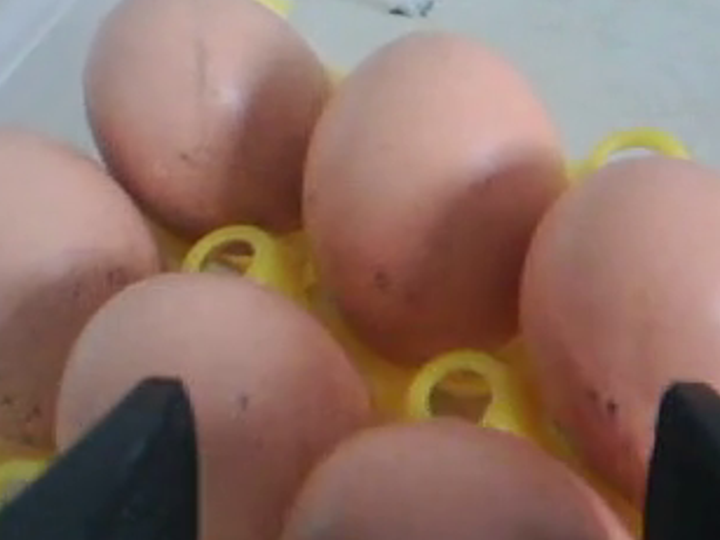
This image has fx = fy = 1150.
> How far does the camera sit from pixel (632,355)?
13.8 cm.
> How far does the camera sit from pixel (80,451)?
10.2 cm.
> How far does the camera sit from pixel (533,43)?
25.7 cm.
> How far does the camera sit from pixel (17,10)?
21.2 cm.
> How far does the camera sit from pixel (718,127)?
23.0 cm.
